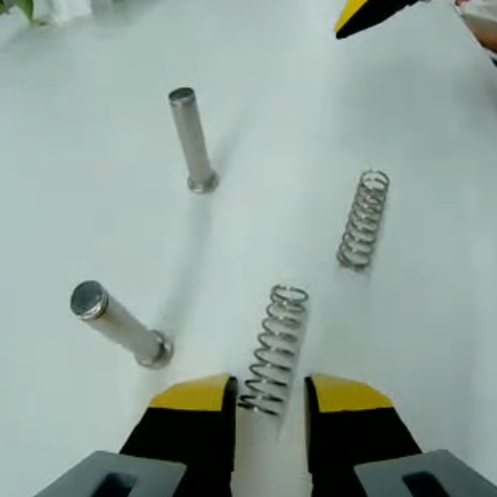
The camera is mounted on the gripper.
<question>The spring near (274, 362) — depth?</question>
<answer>129 mm</answer>
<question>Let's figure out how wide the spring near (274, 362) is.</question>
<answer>16 mm</answer>
